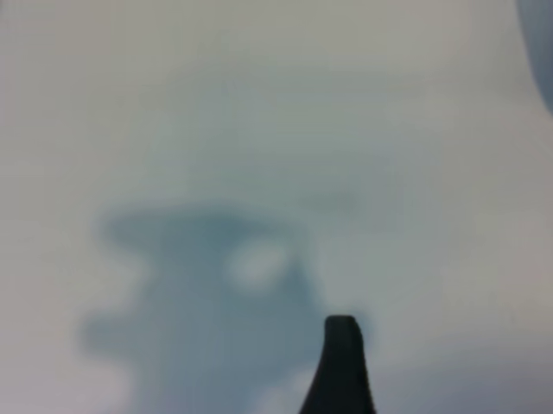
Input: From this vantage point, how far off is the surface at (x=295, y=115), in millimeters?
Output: 291 mm
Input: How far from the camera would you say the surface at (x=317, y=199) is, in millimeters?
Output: 277 mm
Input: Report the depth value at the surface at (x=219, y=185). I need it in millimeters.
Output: 274 mm
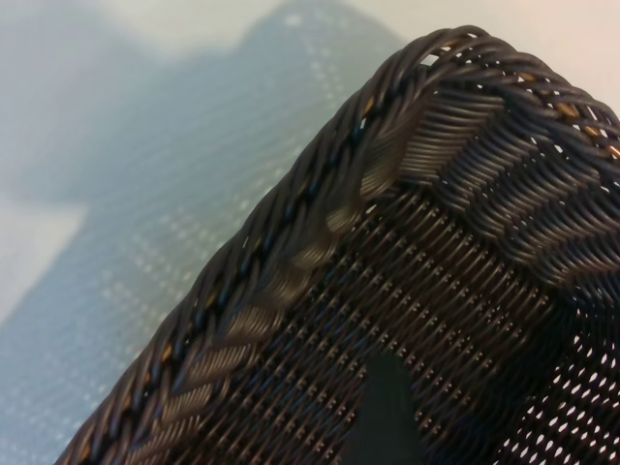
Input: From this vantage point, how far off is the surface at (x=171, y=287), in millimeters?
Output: 257 mm
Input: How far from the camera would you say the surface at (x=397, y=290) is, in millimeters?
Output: 263 mm
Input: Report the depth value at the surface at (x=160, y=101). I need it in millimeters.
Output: 257 mm
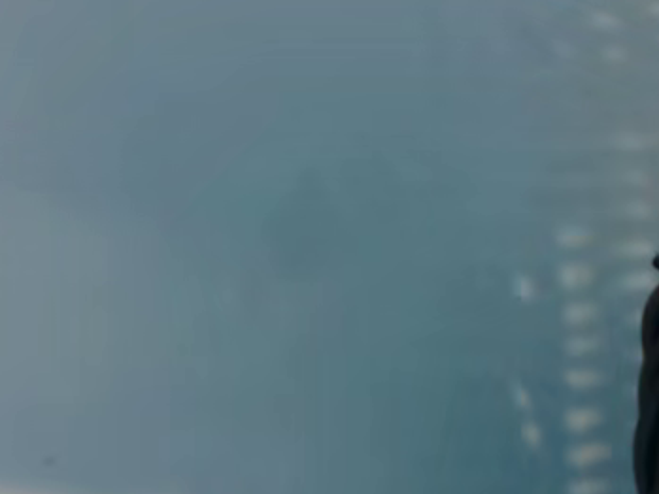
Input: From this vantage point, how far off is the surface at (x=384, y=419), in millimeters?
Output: 161 mm
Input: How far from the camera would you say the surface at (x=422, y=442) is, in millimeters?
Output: 162 mm
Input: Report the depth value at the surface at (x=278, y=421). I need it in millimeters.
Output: 157 mm
